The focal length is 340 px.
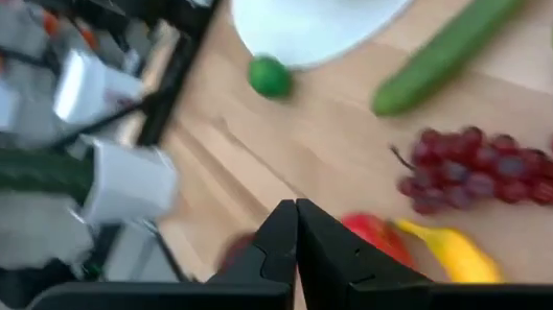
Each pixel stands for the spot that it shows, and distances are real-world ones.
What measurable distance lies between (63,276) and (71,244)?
2749mm

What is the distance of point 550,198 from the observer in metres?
0.23

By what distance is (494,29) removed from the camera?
0.28 meters

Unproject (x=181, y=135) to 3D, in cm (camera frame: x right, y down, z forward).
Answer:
(-17.4, -3.6, 60.6)

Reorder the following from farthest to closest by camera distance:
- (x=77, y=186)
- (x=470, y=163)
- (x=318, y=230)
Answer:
1. (x=77, y=186)
2. (x=470, y=163)
3. (x=318, y=230)

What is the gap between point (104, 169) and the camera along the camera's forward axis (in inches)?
18.92

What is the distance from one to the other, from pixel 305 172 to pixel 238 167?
12.0 cm

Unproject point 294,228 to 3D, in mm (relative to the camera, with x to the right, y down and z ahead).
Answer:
(4, 18, 82)

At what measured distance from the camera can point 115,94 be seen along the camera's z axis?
2.16 m

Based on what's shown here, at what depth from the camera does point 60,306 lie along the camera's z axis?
3.4cm

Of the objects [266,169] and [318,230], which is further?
[266,169]

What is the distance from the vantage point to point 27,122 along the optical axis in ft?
15.20

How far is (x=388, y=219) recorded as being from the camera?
326mm

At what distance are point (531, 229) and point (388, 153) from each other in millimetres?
126

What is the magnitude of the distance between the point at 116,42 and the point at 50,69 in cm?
71.9

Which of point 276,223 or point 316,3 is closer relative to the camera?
point 276,223

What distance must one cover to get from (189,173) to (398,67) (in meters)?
0.37

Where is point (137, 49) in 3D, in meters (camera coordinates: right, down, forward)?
(-1.172, -0.887, 2.772)

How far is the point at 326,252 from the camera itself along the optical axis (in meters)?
0.07

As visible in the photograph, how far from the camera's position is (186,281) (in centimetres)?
52.2

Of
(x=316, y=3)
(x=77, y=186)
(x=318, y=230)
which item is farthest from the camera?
(x=77, y=186)

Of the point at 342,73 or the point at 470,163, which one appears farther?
the point at 342,73

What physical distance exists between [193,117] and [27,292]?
1.584 ft
